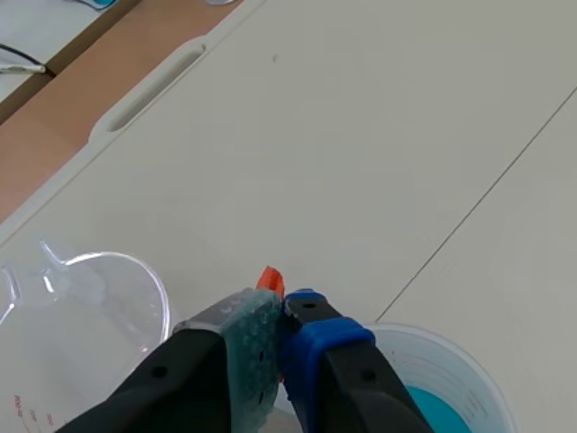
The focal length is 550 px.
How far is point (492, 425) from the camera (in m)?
0.196
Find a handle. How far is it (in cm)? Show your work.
Location: (123, 111)
Edge pixels: (90, 141), (205, 38)
Size in the image = sqrt((205 - 90)**2 + (141 - 38)**2) = 154 px
Actual size ~ 12.7 cm
Depth = focal length * actual size / size in the image = 550 * 12.7 / 154 = 45.4 cm
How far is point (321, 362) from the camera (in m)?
0.103
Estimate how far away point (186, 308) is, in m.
0.332
